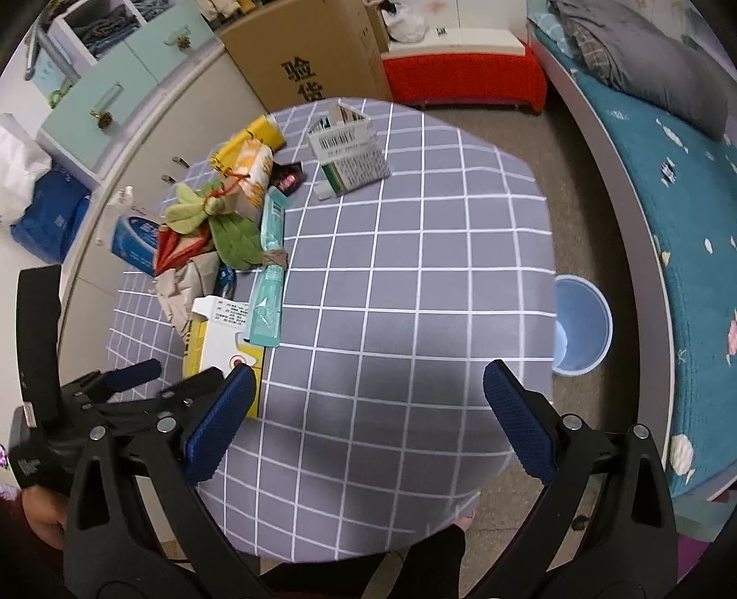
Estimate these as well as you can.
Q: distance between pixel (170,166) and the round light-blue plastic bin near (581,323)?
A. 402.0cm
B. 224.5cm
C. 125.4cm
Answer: C
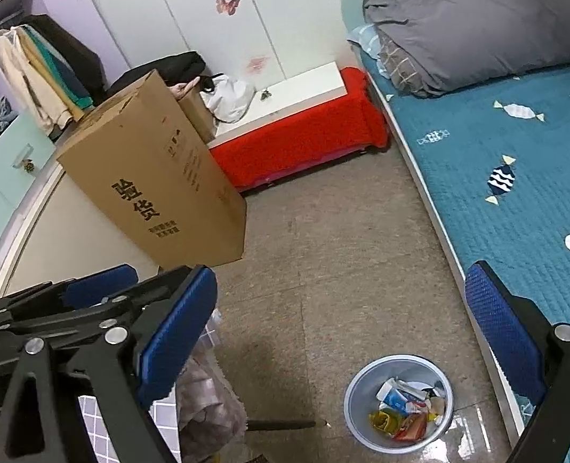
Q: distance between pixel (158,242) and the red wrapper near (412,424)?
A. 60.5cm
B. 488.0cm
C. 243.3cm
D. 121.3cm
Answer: D
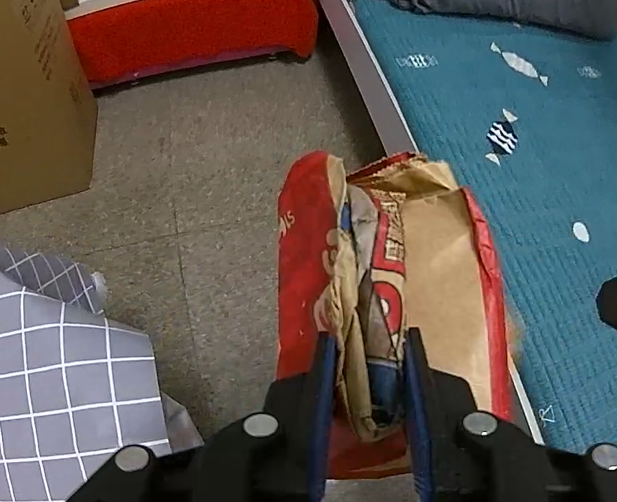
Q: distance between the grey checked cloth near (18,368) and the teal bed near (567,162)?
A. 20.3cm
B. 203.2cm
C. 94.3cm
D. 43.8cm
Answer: C
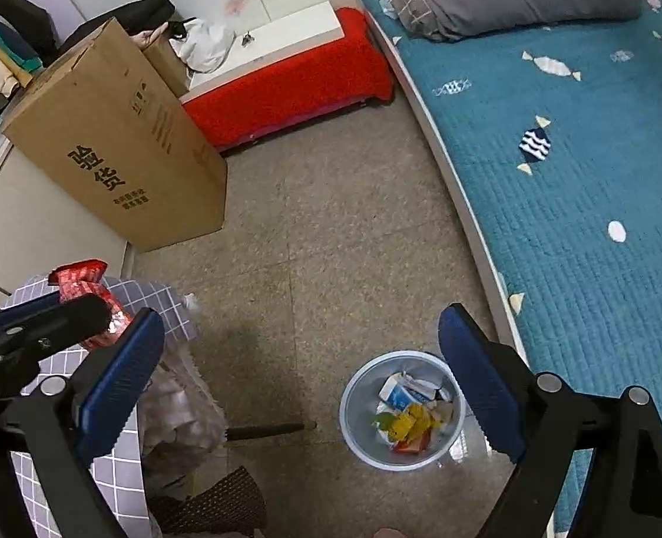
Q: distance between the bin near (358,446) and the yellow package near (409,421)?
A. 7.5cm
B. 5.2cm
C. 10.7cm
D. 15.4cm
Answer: D
